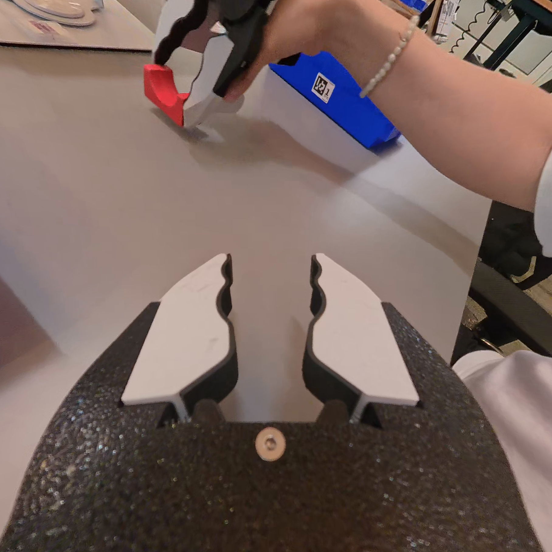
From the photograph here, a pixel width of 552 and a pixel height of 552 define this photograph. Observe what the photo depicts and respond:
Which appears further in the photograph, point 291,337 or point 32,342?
point 291,337

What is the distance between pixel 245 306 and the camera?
0.200 m

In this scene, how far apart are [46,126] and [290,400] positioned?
0.318m

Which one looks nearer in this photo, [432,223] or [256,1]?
[256,1]

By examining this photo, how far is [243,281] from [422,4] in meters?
5.677

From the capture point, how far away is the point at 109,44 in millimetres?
319

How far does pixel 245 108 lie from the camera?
0.369m

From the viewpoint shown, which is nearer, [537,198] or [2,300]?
[2,300]

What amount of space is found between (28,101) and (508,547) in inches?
15.41

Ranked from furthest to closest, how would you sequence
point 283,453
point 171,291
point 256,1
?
point 256,1 > point 171,291 > point 283,453

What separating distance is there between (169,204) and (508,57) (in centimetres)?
728.2

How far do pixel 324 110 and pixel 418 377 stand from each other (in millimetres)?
518

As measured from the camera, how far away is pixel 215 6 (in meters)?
0.234

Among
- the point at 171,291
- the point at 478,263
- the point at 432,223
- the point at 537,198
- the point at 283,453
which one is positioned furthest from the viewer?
the point at 478,263

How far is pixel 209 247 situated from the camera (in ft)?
0.710

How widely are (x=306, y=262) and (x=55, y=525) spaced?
226 mm

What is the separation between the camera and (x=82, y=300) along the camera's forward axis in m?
0.159

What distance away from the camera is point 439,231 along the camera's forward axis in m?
0.382

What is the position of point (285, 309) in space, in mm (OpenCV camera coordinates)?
(8, 29, 211)

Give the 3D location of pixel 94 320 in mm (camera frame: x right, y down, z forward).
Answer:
(-117, 29, 156)

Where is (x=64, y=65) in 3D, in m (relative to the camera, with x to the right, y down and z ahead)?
(-0.237, -0.236, 0.272)

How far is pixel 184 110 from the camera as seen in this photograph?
0.250 metres

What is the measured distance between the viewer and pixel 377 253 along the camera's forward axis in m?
0.298
